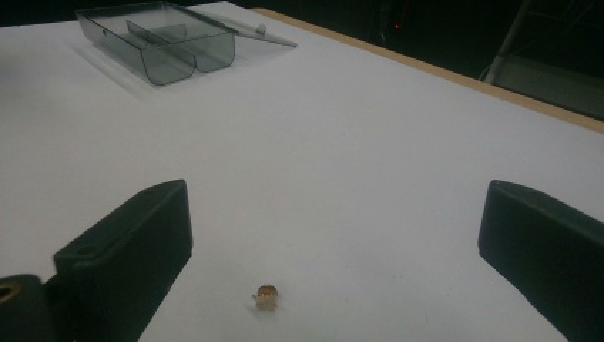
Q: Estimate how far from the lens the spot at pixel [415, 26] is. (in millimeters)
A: 1968 mm
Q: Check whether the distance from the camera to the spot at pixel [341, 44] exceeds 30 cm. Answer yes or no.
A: Yes
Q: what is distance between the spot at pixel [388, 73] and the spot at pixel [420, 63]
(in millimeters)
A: 126 mm
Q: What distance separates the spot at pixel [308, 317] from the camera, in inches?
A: 6.6 in
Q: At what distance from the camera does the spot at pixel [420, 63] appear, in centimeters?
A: 53.9 cm
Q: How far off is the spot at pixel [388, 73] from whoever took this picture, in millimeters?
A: 453 mm
